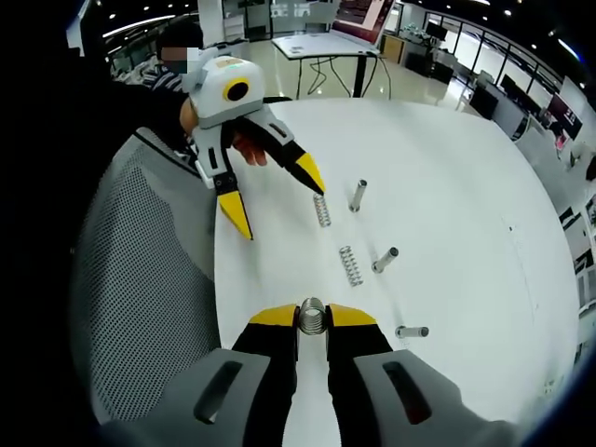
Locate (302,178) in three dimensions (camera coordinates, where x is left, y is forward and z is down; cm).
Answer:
(0.4, 21.5, -4.6)

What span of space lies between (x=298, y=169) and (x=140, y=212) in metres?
0.200

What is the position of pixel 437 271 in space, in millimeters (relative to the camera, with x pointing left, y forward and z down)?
(-191, 235, 75)

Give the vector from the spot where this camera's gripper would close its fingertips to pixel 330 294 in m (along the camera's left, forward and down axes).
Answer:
(-0.025, 0.101, 0.029)

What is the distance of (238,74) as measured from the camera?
131 millimetres

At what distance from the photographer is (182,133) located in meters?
0.219

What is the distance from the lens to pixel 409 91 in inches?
88.04

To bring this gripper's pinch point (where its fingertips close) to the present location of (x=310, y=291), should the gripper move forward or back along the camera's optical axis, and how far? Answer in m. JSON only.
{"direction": "forward", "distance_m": 0.104}

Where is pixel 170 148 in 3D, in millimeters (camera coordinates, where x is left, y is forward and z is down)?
(205, 234, -109)

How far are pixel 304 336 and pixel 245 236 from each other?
0.134 metres

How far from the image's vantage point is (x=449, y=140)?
409mm

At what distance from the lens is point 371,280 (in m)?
0.235

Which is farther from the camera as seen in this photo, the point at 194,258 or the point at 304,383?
the point at 194,258

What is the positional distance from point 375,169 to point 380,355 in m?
0.329

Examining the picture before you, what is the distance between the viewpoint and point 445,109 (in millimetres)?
517

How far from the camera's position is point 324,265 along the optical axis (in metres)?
0.247

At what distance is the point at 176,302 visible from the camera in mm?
193

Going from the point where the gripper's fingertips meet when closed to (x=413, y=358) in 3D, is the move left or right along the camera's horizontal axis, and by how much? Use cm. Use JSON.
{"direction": "right", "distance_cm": 3.3}

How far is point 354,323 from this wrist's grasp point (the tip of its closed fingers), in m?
0.049

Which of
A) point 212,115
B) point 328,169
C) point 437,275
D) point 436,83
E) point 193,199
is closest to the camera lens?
point 212,115

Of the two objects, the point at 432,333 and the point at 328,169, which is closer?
the point at 432,333

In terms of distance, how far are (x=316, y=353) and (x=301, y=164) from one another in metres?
0.214

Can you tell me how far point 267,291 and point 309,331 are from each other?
13.2 centimetres

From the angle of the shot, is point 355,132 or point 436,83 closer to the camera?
point 355,132

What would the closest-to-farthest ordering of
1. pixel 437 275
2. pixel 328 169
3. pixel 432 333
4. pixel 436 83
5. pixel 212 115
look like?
pixel 212 115 → pixel 432 333 → pixel 437 275 → pixel 328 169 → pixel 436 83

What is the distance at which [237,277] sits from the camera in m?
0.238

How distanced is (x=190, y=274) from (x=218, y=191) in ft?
0.471
